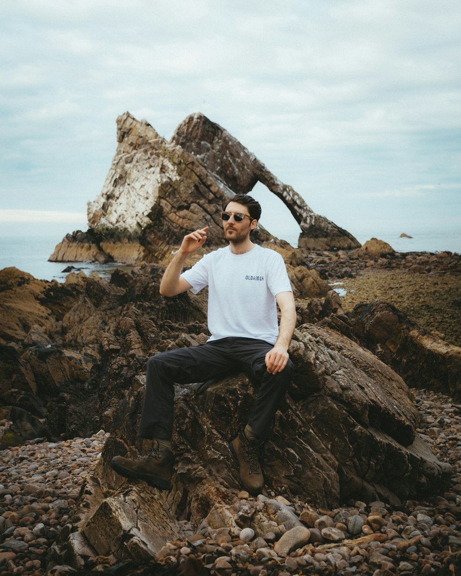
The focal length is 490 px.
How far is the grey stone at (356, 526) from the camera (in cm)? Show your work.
Edges: (355, 514), (355, 535)
True span ≈ 18.5 cm
Span in pixels = 535 - 514 = 21 px
Depth = focal length * true span / span in pixels = 490 * 18.5 / 21 = 431.7 cm
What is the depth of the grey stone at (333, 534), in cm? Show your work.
Edges: (320, 532), (345, 536)
True span ≈ 20.6 cm
Span in pixels = sqrt((345 - 320)^2 + (536 - 532)^2) = 25 px
Depth = focal length * true span / span in pixels = 490 * 20.6 / 25 = 403.8 cm
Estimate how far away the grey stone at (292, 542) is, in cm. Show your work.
Edges: (274, 550), (308, 530)
True span ≈ 32.4 cm
Span in pixels = sqrt((308 - 274)^2 + (550 - 530)^2) = 39 px
Depth = focal length * true span / span in pixels = 490 * 32.4 / 39 = 407.1 cm
